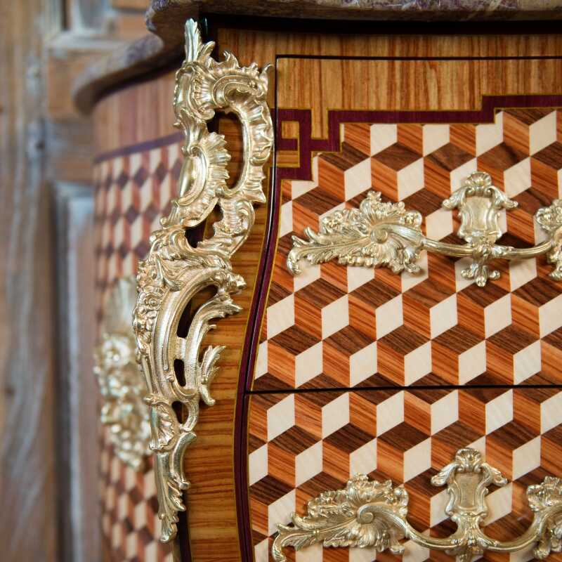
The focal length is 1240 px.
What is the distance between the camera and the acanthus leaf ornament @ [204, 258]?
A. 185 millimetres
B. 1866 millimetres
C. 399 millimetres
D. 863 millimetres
D
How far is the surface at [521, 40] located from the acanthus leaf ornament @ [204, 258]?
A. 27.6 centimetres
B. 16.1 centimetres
A
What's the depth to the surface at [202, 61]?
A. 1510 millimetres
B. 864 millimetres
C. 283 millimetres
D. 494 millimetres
B
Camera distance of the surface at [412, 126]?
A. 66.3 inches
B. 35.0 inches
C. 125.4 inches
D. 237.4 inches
B
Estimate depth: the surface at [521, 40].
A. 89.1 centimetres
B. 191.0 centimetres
A
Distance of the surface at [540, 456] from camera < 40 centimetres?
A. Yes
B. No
B
